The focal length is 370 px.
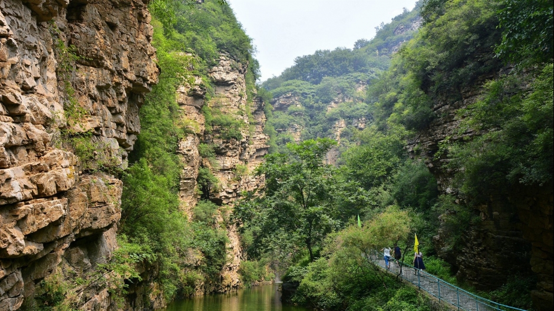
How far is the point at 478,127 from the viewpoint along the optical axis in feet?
51.2

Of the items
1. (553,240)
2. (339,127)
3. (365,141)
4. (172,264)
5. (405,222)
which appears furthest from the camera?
(339,127)

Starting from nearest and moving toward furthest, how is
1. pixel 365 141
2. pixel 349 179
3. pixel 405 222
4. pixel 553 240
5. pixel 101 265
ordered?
pixel 553 240, pixel 101 265, pixel 405 222, pixel 349 179, pixel 365 141

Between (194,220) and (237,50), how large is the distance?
82.0ft

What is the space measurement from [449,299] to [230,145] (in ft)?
98.6

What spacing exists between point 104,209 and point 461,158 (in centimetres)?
1461

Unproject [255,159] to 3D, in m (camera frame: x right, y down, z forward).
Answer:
(-3.06, 0.63, 52.69)

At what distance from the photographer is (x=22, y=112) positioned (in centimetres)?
757

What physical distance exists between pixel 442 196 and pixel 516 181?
928cm

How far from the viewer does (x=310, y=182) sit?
84.1 feet

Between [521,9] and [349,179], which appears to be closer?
[521,9]

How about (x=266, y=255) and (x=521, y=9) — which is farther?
(x=266, y=255)

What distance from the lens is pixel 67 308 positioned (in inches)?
402

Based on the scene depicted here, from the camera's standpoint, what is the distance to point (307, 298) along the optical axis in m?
23.8

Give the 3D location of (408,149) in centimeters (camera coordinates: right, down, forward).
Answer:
(1230, -58, 3478)

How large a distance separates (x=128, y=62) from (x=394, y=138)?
30.5 m

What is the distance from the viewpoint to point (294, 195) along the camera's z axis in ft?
88.4

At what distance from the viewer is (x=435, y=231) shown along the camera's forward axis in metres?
24.5

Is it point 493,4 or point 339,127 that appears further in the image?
point 339,127

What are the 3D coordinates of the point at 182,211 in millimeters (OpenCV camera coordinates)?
(-7030, 4209, 27734)

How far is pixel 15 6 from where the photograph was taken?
7.85 m

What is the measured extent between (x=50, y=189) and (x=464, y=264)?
1720 centimetres

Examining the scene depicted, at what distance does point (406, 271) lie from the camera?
61.5ft
